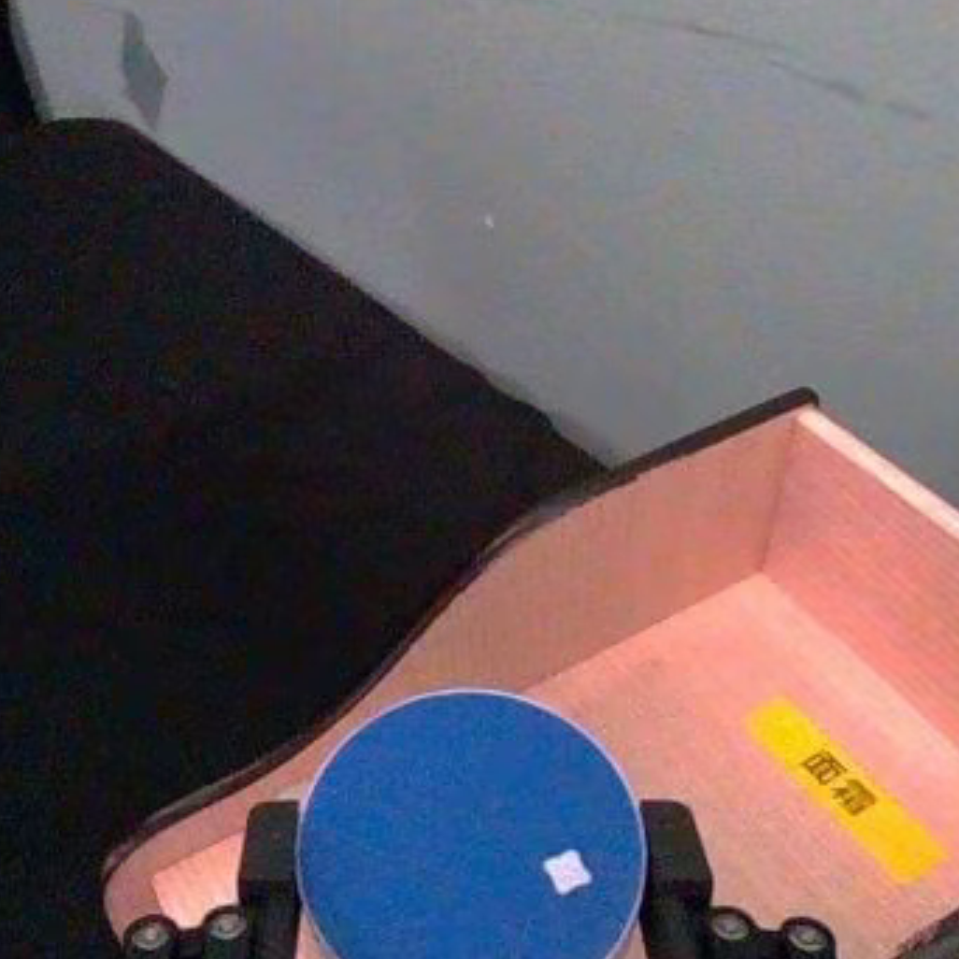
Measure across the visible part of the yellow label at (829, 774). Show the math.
Actual size ≈ 4.8 cm
Edges: (762, 707), (925, 870)
Size in the image = √((925 - 762)² + (870 - 707)²) = 231 px
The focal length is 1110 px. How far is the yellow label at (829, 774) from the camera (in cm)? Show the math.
Depth = focal length · actual size / size in the image = 1110 · 4.8 / 231 = 23.1 cm
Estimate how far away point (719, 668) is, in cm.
27.1
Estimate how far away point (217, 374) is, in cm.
51.8
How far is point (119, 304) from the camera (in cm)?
56.9
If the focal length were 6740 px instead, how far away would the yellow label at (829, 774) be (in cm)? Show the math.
Depth = focal length · actual size / size in the image = 6740 · 4.8 / 231 = 140.1 cm
